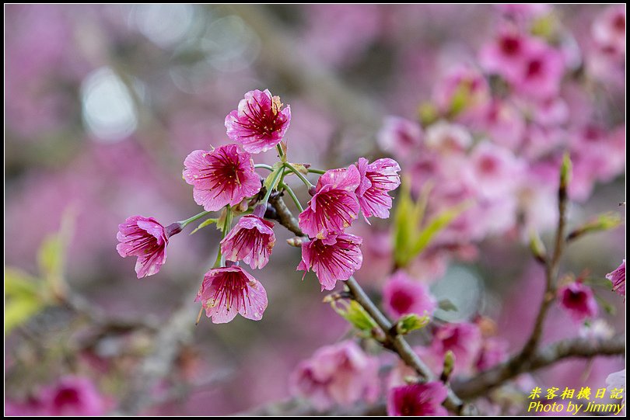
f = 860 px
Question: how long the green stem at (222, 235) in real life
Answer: 2.1 centimetres

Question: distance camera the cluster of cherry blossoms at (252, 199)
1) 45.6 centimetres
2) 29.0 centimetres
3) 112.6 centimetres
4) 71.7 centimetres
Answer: 2

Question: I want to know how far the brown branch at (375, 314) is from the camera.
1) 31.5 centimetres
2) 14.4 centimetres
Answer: 1

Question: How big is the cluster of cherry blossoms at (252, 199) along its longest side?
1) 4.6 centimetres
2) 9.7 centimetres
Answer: 2

